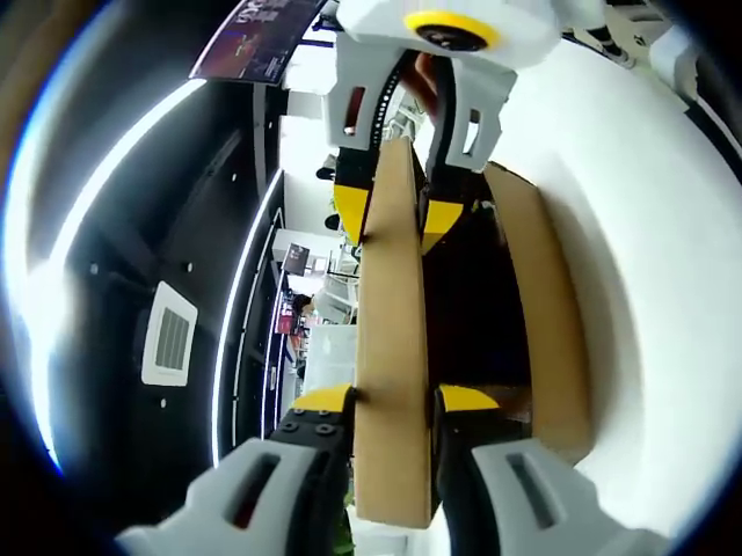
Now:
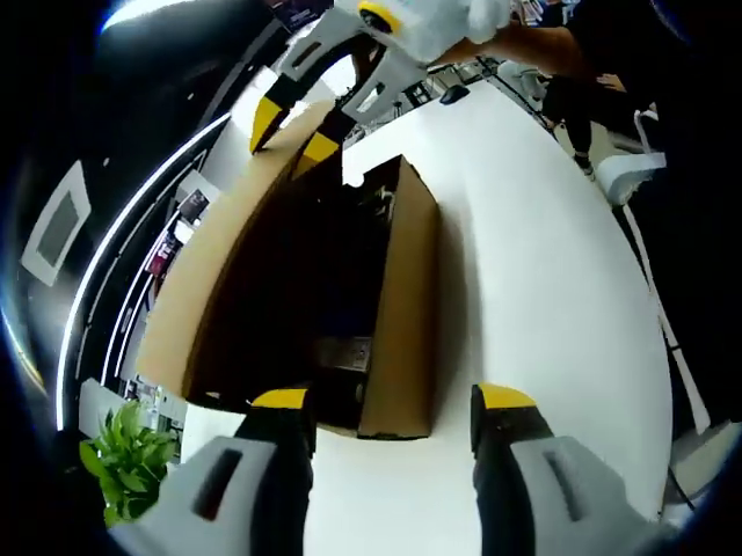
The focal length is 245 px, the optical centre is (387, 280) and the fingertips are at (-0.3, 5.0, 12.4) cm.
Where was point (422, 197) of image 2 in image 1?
[520, 190]
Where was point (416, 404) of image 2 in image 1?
[582, 419]
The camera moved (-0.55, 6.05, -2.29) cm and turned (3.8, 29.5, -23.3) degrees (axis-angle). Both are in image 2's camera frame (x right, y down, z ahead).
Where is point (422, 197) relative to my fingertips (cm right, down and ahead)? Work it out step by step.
Match in image 1: (520, 190)
Lens distortion: large, but it mostly cancels out here
Without the rotation = (520, 190) rotated by (-3.8, -29.5, 23.3) degrees = (402, 246)
Disparity in y = 246 - 197 = 49 px
Pixels from centre = 246 - 280 = -34 px
Depth = (focal length · move down - pixels from centre · move ahead) / disparity = (245 · 6.05 - (-34) · (-2.29)) / 49 = (1482.25 - 77.86) / 49 = 1404.39 / 49 = 28.7 cm
Right of the camera ≈ 4.3 cm
Down from the camera ≈ -10.2 cm
Offset = (right, down, depth) - fingertips = (4.3, -10.2, 28.7) - (-0.3, 5.0, 12.4) = (4.6, -15.2, 16.3) cm
Would the fingertips close on that exact spot? no
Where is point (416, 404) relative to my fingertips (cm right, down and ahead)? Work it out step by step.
Match in image 1: (582, 419)
Lens distortion: too large to triangulate
Estimated depth ≈ 16.9 cm
Right of the camera ≈ 2.2 cm
Down from the camera ≈ 9.5 cm
Offset = (right, down, depth) - fingertips = (2.2, 9.5, 16.9) - (-0.3, 5.0, 12.4) = (2.5, 4.5, 4.5) cm
Would the fingertips close on that exact spot? no
